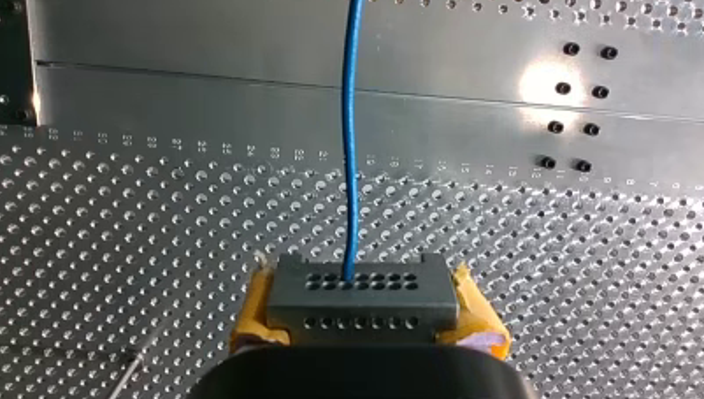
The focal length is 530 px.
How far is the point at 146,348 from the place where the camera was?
1.612 feet

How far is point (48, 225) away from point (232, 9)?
0.794 feet

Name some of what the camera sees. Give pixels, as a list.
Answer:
- grey connector (362, 285)

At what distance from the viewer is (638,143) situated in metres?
0.44

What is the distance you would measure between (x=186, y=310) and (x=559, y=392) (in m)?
0.36

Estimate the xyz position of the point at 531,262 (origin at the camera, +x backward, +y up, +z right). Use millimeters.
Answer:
(-468, -56, 159)

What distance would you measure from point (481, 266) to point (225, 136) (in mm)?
248

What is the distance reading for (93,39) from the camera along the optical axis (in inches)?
16.26

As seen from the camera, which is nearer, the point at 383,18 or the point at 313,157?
the point at 383,18

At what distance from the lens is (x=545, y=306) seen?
481mm

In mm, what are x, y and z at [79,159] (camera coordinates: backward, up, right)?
(-439, 33, -224)

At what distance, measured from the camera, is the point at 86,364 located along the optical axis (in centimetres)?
49.3

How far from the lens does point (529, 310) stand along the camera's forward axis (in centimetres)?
48.3

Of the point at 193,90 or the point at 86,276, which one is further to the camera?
the point at 86,276

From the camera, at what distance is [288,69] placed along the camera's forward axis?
42.0 centimetres

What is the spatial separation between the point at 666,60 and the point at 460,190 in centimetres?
18.8

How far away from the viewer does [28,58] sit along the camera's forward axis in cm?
41.3

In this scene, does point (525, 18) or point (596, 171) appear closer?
point (525, 18)
